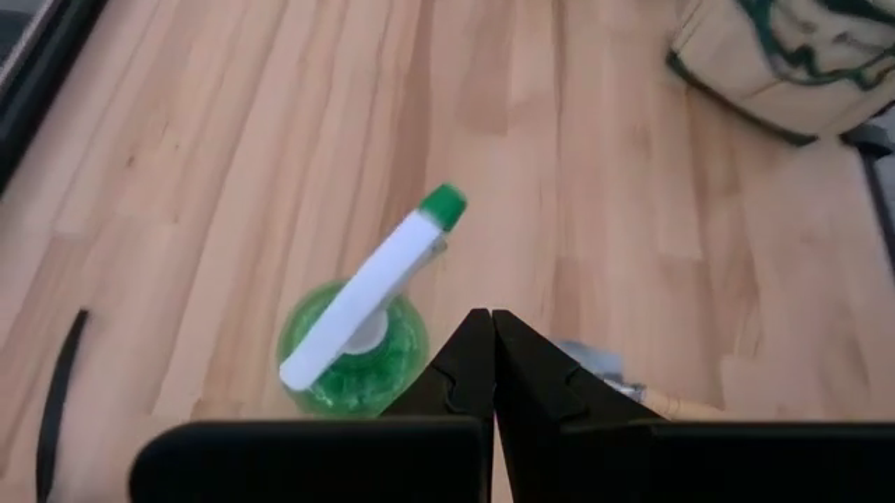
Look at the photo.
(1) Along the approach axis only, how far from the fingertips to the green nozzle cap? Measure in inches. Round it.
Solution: 3 inches.
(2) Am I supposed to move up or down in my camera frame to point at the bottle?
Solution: Down.
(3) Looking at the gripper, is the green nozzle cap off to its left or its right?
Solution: Left.
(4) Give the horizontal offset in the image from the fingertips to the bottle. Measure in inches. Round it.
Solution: Left by 2 inches.
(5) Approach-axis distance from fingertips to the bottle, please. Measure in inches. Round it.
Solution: 2 inches.
